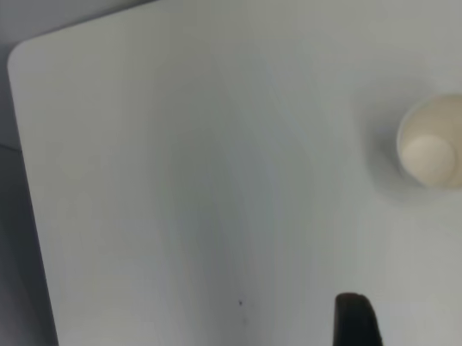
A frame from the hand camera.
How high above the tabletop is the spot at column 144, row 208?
0.000 metres.

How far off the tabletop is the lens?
0.600 metres.

